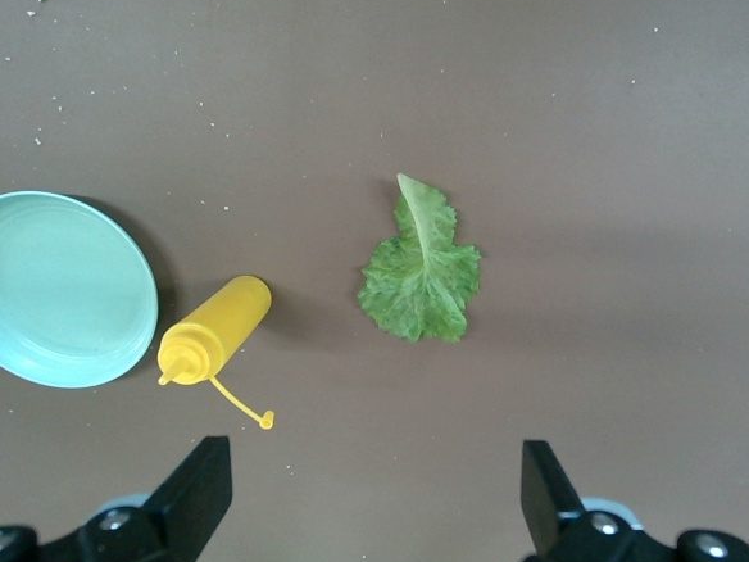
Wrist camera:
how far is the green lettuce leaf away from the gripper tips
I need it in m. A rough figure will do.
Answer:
About 0.31 m from the green lettuce leaf.
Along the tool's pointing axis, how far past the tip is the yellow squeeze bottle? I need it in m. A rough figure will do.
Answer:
0.19 m from the fingertips.
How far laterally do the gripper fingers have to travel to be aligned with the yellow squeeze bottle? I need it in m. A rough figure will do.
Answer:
That's 0.14 m left.
